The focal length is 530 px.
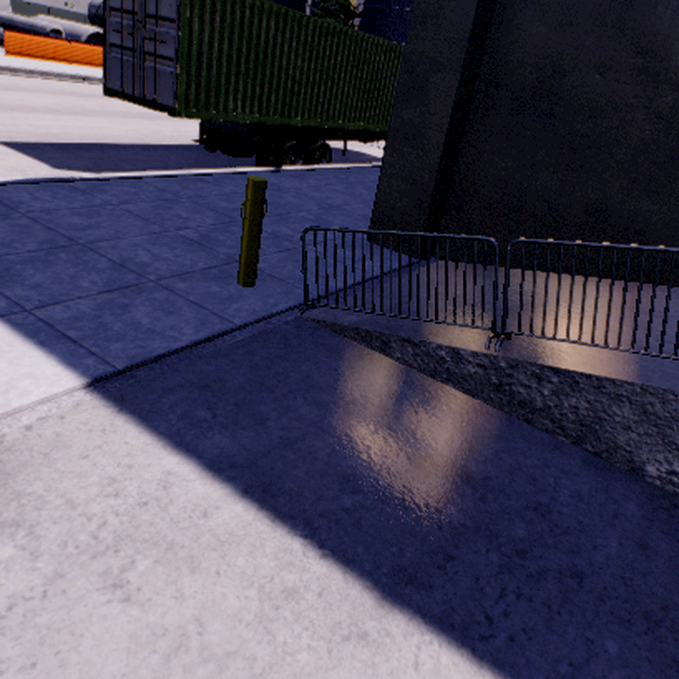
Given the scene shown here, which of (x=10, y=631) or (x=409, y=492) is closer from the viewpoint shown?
(x=10, y=631)

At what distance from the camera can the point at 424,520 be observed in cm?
334

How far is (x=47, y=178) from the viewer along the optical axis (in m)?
8.34

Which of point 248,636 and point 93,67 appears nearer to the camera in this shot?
point 248,636

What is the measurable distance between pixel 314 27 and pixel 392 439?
37.2 ft

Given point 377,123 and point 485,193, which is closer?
point 485,193

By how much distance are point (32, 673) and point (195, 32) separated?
1033cm

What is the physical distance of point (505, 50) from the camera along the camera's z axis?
6854mm

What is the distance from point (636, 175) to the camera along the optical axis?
6.38 m

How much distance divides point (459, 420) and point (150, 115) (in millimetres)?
17739

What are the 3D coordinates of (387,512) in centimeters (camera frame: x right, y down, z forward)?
(31, 107, 335)

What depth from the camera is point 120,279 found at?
5625 mm

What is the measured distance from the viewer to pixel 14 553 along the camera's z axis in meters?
2.76

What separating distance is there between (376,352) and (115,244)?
3.49 meters

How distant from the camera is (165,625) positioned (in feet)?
8.34

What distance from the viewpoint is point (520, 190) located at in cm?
728

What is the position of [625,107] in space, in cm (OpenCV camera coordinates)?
(357, -290, 624)

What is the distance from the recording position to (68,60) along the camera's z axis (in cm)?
2667

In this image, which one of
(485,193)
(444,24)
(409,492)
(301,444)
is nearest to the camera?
(409,492)

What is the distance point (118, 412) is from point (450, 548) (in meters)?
2.39

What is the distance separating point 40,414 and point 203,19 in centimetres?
888

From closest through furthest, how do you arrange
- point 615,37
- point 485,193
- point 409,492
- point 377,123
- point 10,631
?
point 10,631 → point 409,492 → point 615,37 → point 485,193 → point 377,123

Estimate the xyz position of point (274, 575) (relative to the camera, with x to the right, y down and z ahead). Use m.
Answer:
(-0.32, 1.21, 2.85)
